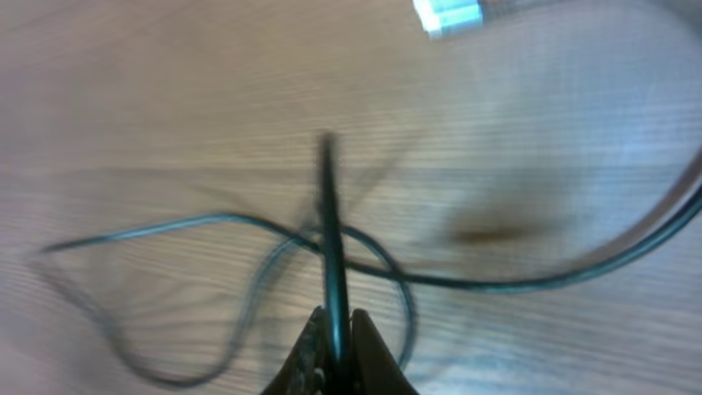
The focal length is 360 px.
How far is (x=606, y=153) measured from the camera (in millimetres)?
156

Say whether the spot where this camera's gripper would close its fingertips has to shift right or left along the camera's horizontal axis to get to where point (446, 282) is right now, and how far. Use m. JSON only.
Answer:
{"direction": "right", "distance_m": 0.052}

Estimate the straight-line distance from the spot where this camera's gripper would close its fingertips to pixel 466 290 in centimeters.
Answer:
10.8

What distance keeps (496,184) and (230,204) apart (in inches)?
7.03

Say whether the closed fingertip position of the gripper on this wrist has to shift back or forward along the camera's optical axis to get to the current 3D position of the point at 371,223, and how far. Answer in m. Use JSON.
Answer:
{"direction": "forward", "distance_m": 0.113}

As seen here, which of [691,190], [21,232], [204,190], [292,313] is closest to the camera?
[691,190]

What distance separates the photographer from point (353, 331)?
0.078 metres

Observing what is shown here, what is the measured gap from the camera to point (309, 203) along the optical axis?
22.7cm

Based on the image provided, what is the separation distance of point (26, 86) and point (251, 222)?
0.367 meters

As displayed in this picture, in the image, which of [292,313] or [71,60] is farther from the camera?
[71,60]

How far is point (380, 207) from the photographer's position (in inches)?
8.06

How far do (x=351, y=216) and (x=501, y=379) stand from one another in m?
0.114

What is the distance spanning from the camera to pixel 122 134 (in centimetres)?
31.9

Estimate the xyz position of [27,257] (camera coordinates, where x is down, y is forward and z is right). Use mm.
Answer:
(70, 401, -364)

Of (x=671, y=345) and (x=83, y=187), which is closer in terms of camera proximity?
(x=671, y=345)

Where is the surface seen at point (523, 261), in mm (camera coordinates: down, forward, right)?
(32, 170, 85)

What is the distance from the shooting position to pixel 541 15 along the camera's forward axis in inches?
6.57

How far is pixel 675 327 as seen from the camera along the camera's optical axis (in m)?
0.145

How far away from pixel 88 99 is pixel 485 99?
36.7 centimetres

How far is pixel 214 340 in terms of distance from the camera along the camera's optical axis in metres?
0.266

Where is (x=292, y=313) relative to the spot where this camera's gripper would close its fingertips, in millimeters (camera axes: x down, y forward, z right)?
(42, 138, -36)

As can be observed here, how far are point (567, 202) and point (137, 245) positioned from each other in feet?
1.059

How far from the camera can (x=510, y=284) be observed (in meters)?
0.173

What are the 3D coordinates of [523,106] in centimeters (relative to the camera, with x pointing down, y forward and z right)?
(-4.3, 17.0, 8.5)

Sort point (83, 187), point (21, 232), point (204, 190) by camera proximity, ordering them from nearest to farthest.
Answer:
point (204, 190)
point (83, 187)
point (21, 232)

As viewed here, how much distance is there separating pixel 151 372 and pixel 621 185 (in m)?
0.356

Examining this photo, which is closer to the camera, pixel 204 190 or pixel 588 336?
pixel 588 336
